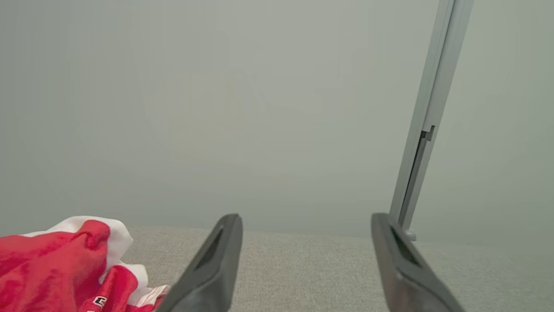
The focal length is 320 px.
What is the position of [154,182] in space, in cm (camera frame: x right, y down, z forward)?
(-25.4, 5.8, 70.9)

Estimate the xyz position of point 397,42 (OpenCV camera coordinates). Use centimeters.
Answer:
(23.4, -22.0, 63.9)

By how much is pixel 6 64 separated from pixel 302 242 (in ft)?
2.051

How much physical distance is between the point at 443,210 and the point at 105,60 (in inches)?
30.74

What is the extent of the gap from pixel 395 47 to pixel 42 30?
636 mm

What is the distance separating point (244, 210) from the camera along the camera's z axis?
2.376 ft

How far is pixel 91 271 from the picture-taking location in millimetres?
227

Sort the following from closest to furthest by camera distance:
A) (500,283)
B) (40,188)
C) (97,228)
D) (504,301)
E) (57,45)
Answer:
(97,228)
(504,301)
(500,283)
(57,45)
(40,188)

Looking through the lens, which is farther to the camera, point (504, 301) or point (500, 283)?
point (500, 283)

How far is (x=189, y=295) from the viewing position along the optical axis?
0.237ft

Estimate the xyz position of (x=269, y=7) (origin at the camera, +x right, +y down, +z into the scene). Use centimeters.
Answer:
(-1.2, -26.3, 62.4)

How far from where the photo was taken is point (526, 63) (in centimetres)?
65.2

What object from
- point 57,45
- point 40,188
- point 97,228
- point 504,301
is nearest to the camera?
point 97,228

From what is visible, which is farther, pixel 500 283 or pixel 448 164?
pixel 448 164

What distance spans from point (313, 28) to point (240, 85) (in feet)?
0.563

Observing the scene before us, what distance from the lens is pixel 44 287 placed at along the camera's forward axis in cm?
19.2

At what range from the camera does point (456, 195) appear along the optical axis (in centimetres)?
73.3

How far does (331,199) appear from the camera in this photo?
724mm

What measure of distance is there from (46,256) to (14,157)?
61.9 cm

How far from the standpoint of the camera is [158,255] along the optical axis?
14.79 inches

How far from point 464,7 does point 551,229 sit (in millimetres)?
606

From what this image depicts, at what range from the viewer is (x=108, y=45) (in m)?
0.638

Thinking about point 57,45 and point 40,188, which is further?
point 40,188
